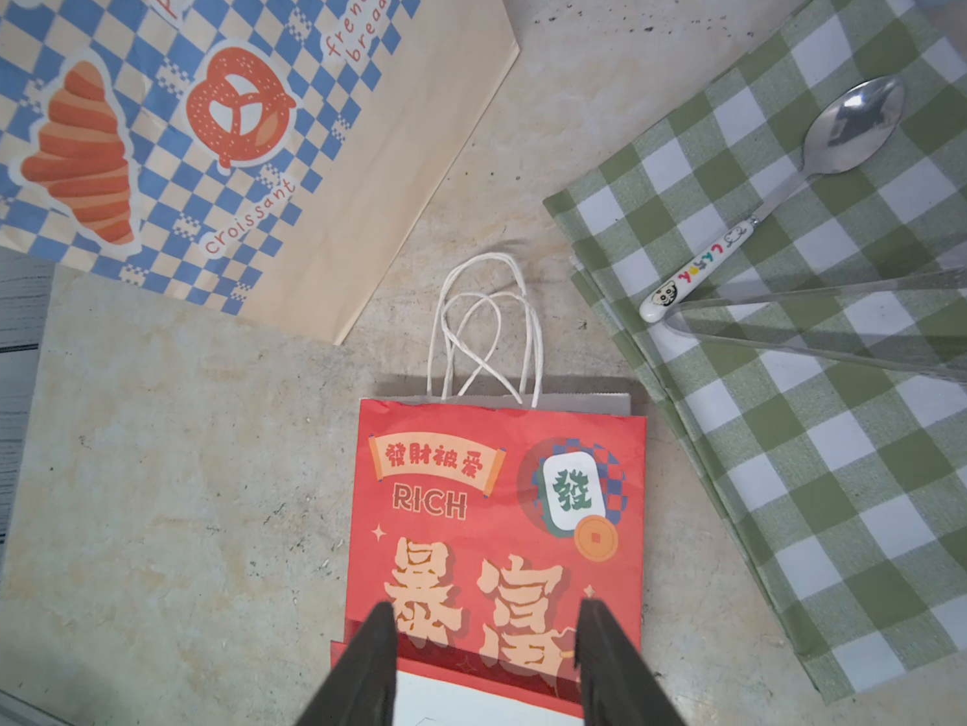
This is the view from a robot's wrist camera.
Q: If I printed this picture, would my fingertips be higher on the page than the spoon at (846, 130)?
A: no
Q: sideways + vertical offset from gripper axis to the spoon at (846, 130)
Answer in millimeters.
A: 199 right, then 87 up
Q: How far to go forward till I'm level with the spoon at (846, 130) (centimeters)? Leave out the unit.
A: 21.3
